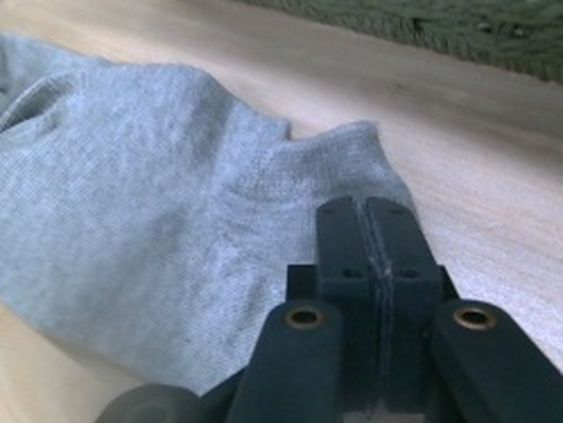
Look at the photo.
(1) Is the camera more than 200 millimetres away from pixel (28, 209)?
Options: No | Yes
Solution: No
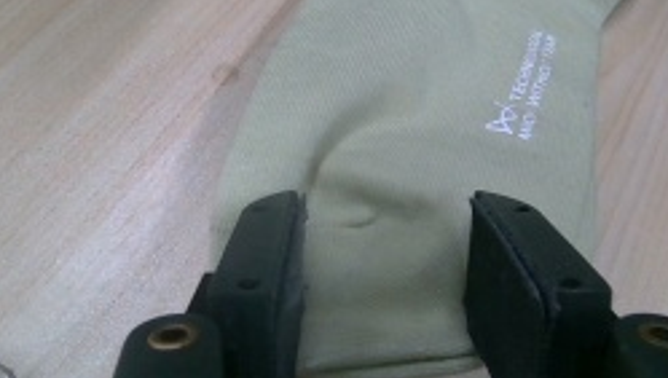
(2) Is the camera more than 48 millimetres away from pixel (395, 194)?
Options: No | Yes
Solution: Yes
